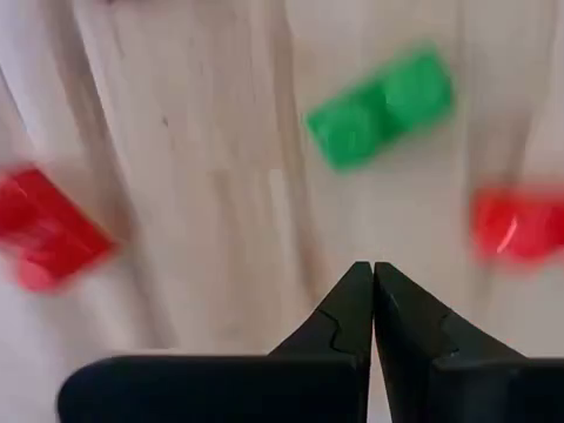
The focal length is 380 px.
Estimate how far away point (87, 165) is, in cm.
19.9
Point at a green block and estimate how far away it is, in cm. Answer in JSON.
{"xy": [401, 100], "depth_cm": 15.6}
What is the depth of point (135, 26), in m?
0.174
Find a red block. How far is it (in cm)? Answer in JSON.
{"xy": [25, 221], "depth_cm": 19.1}
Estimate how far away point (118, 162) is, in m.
0.198
